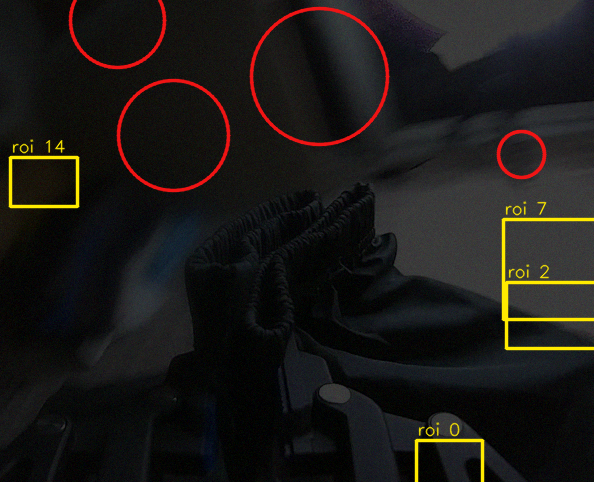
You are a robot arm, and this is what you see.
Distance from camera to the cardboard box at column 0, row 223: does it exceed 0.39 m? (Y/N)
Y

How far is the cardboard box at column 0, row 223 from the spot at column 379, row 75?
0.801 m

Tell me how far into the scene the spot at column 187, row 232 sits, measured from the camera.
0.618 m

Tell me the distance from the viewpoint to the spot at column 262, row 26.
0.476 m

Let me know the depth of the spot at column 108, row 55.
0.564 m

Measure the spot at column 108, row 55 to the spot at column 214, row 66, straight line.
0.235 m

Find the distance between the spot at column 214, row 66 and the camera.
0.531 m

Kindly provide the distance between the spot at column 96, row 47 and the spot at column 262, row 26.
0.348 m

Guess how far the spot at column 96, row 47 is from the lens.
0.561 m

